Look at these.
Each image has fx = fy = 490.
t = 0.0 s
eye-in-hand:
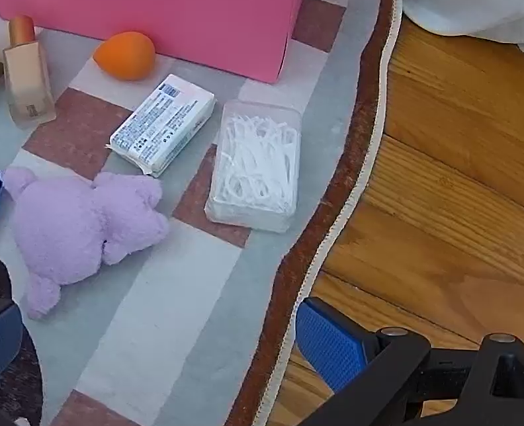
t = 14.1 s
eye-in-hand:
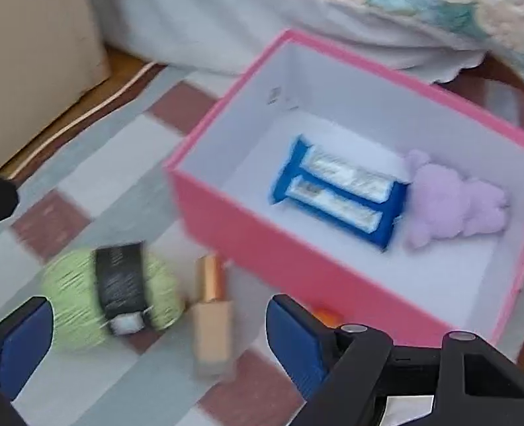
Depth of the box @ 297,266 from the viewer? 0.374 m.
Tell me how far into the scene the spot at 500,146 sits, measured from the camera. 0.423 m.
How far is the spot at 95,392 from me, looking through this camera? 0.388 m.
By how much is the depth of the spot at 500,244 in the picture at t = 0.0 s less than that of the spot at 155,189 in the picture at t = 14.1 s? 0.103 m.
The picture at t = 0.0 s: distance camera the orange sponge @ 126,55 0.361 m.
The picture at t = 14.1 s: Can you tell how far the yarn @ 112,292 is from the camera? 0.365 m.
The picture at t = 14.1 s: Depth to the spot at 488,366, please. 0.083 m.
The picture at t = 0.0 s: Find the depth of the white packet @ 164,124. 0.351 m.
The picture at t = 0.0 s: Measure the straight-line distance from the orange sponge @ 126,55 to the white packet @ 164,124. 0.067 m.
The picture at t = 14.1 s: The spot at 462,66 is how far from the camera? 0.479 m.
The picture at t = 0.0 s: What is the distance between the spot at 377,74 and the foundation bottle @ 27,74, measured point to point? 0.294 m.
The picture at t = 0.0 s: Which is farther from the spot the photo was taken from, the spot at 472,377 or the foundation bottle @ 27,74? The foundation bottle @ 27,74.
